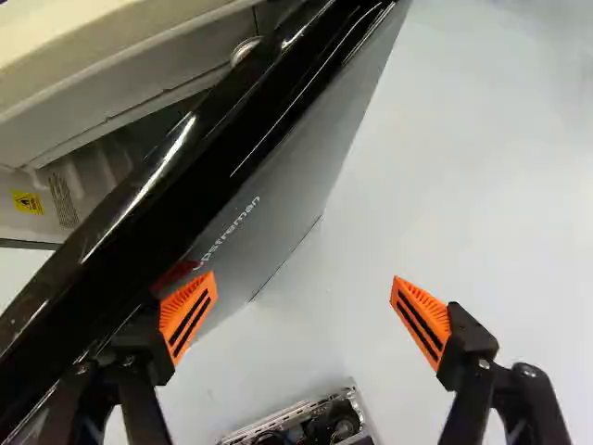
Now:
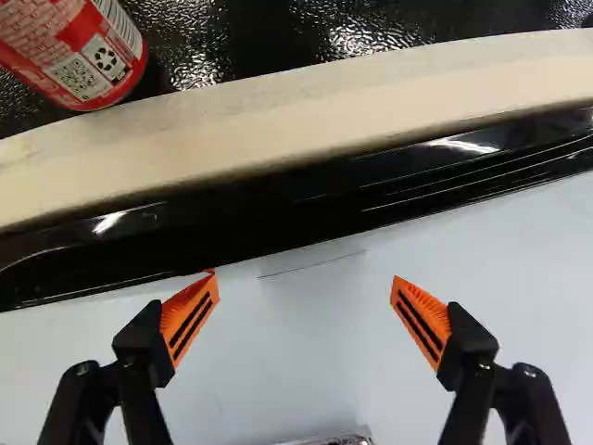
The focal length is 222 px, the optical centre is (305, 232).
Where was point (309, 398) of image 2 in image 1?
[295, 363]
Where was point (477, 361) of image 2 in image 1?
on the gripper
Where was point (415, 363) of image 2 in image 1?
[389, 309]
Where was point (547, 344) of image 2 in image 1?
[512, 265]
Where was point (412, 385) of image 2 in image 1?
[390, 329]
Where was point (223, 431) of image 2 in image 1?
[219, 413]
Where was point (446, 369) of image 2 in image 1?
on the gripper
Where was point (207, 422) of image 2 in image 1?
[202, 408]
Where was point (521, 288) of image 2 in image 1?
[478, 218]
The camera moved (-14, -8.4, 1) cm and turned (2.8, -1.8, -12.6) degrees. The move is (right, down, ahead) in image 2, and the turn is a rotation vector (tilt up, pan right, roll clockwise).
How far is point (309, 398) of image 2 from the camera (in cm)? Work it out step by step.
Match in image 1: (295, 363)
Lens distortion: small
With the camera's turn undone = (295, 363) rotated by (-2.8, 1.8, 12.6) degrees = (271, 373)
Shift in x = 271 - 309 = -38 px
Pixels from centre = 271 - 305 = -34 px
Depth = (focal length · move right - pixels from centre · move ahead) / shift = (222 · (-14) - (-34) · 1) / (-38) = (-3108 - (-34)) / (-38) = -3074 / (-38) = 80.9 cm
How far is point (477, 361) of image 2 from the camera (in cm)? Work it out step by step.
Match in image 1: it moves with the camera, so can't triangulate
Depth by eye ≈ 10.7 cm
